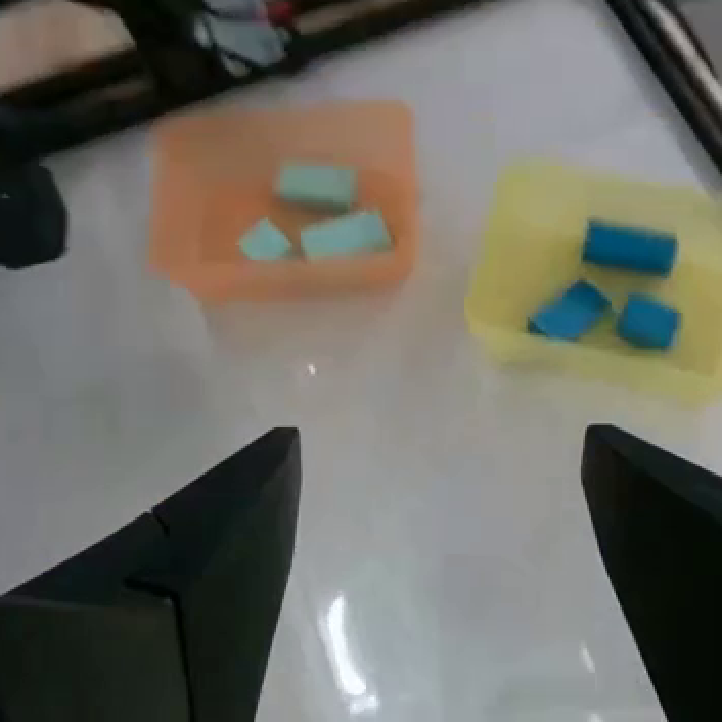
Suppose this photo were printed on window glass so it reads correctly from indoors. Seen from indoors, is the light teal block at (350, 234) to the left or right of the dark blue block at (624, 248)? Left.
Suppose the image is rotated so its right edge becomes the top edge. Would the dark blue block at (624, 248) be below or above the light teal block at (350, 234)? Above.
